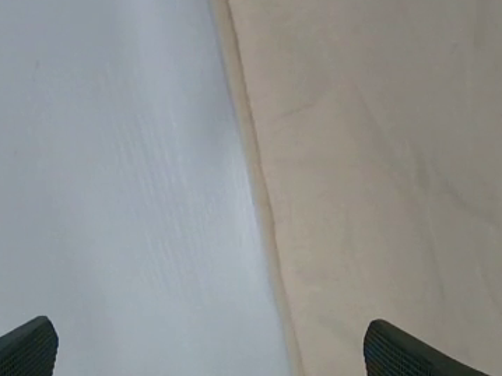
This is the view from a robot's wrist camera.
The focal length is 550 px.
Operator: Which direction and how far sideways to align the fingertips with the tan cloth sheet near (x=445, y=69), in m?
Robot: 0.108 right
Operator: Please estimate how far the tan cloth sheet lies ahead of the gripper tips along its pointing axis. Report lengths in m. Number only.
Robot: 0.146
